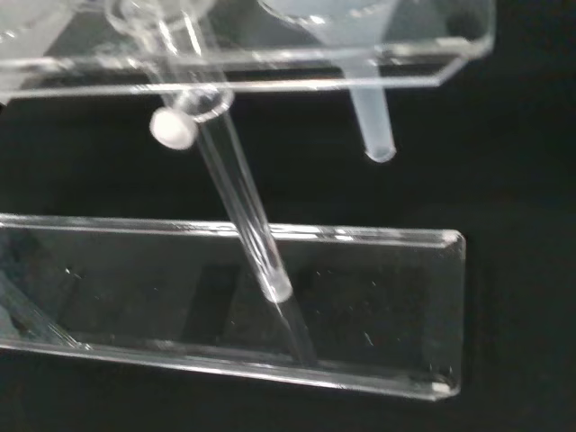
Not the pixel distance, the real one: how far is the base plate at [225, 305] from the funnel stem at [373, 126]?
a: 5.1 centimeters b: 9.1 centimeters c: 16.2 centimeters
c
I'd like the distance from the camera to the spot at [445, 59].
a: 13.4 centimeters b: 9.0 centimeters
a
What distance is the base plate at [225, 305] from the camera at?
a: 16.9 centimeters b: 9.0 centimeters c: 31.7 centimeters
c
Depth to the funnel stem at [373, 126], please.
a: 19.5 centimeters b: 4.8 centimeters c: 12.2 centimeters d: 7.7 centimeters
a
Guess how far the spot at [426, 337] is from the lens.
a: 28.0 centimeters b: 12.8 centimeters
a
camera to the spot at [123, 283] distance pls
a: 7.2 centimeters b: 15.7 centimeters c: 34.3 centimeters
c
